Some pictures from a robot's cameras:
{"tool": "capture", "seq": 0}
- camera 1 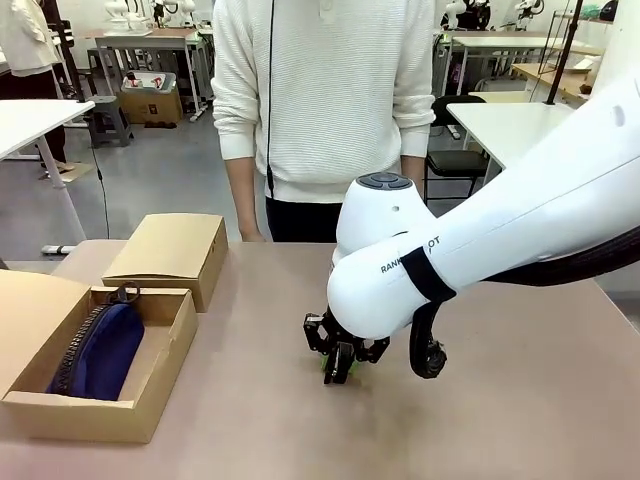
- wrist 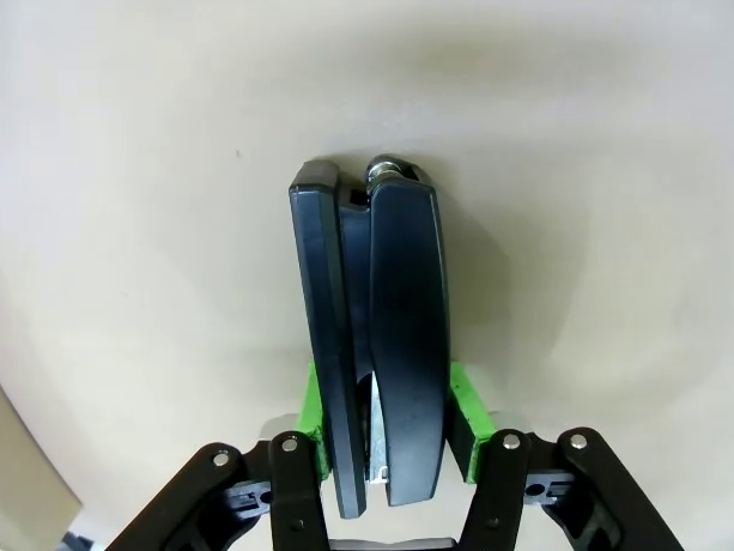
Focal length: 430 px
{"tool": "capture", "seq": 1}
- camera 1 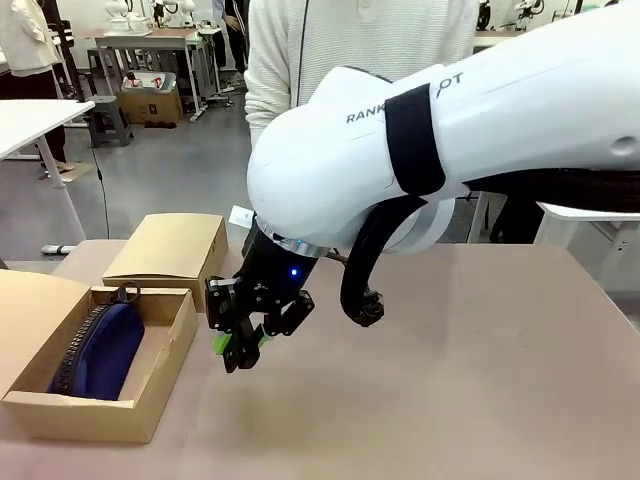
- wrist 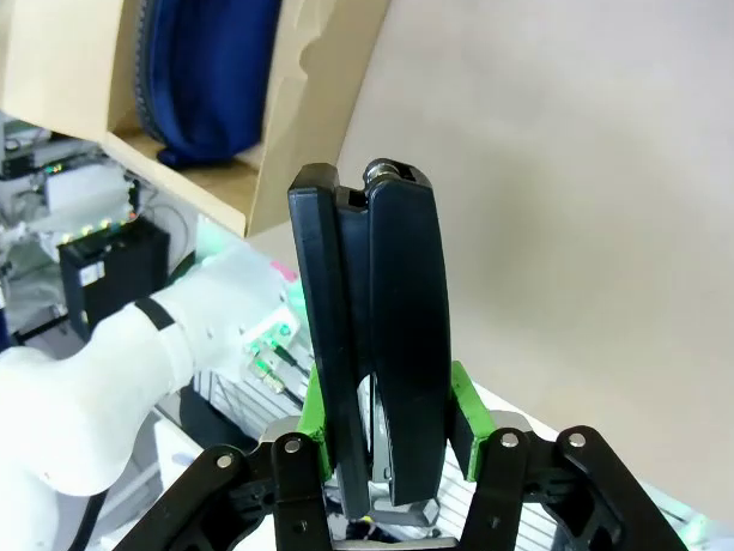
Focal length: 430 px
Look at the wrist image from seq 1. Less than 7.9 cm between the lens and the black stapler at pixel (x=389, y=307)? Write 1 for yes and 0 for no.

0

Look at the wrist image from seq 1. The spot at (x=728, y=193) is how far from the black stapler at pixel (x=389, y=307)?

22.9 cm

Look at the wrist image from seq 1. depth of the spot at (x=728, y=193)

18.8 cm

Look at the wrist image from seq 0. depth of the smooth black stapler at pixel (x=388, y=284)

10.3 cm

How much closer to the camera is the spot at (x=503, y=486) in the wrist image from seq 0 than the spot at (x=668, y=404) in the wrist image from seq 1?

16.5 cm

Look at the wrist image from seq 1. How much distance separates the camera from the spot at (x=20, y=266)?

187.1 cm

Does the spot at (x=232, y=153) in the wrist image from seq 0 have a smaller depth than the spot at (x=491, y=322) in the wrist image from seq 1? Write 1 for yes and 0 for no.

1

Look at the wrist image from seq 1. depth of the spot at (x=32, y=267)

196.7 cm

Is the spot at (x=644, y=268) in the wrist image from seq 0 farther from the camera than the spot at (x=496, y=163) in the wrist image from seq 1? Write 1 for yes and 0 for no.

0

